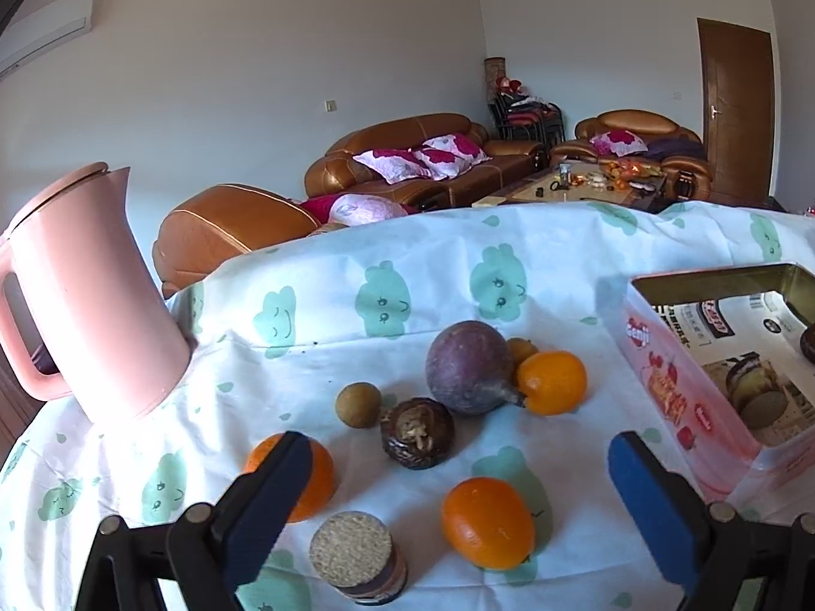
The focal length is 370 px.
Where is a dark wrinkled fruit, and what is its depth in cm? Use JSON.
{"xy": [417, 433], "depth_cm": 17.0}
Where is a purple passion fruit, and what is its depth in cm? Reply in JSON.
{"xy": [469, 365], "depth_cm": 17.9}
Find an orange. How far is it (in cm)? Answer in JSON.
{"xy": [488, 522], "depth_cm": 12.2}
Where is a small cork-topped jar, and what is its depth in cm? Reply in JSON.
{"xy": [358, 558], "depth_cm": 11.3}
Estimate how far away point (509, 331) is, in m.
0.258
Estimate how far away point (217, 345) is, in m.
0.279
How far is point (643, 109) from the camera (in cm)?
313.6
